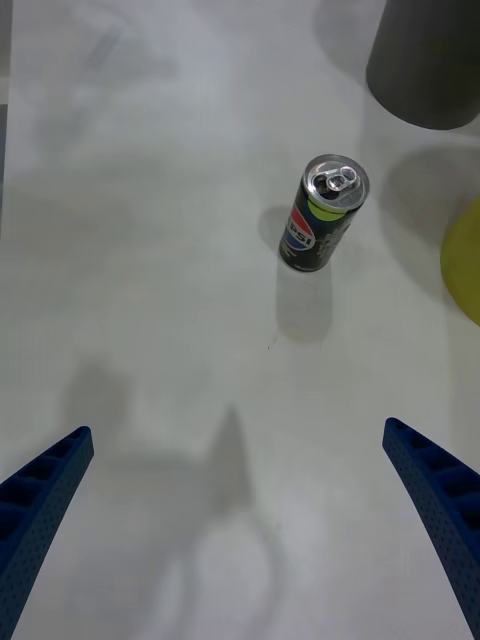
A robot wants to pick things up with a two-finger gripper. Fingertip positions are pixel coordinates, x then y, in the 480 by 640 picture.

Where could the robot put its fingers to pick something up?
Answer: [[285, 185], [365, 224]]

